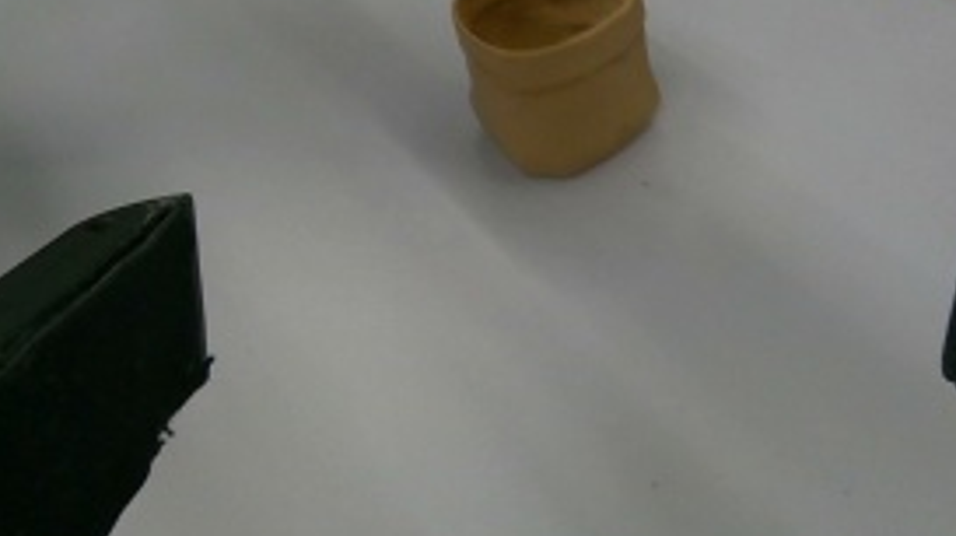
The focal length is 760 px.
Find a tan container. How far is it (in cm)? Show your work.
Position in the image: (565, 99)
Opposite edges: (471, 77), (647, 48)
Size in the image = √((647 - 471)² + (77 - 48)²) = 178 px
Actual size ≈ 7.4 cm
Distance from the camera = focal length × actual size / size in the image = 760 × 7.4 / 178 = 31.6 cm
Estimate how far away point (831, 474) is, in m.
0.248
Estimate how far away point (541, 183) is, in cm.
34.4
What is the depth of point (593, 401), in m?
0.276
